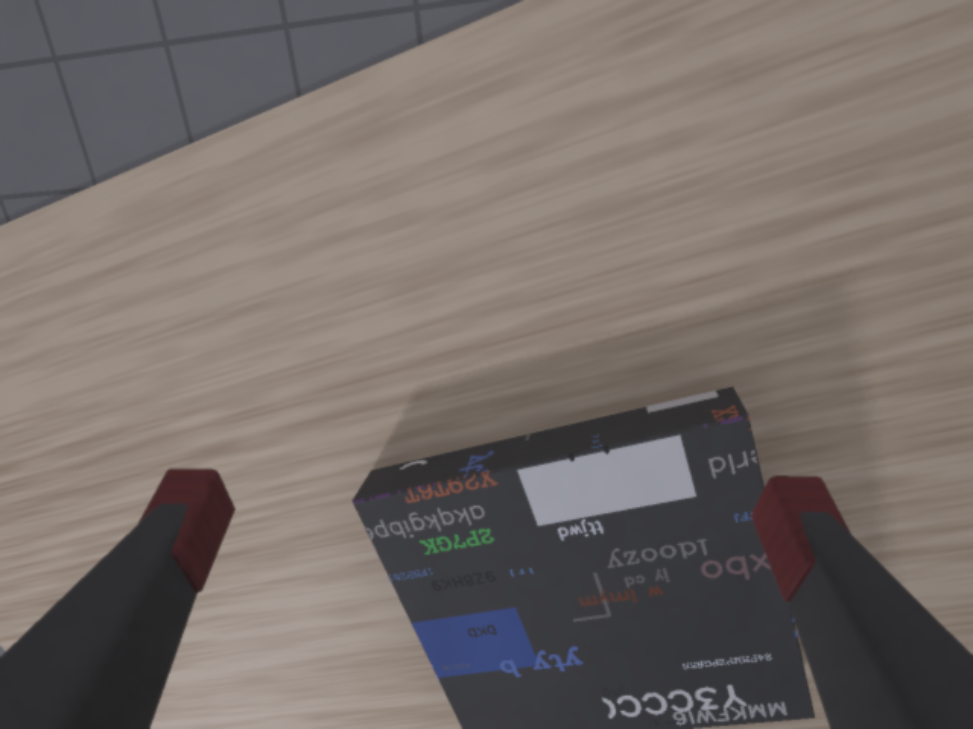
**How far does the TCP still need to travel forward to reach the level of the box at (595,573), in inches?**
~2.1 inches

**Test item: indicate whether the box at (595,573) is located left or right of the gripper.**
right

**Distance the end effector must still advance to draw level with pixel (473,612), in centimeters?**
~5.1 centimeters

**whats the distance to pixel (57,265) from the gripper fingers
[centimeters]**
~23.0 centimeters

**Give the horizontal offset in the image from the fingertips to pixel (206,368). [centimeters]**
left: 12.1 centimeters

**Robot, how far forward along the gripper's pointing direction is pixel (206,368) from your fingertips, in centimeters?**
~11.9 centimeters

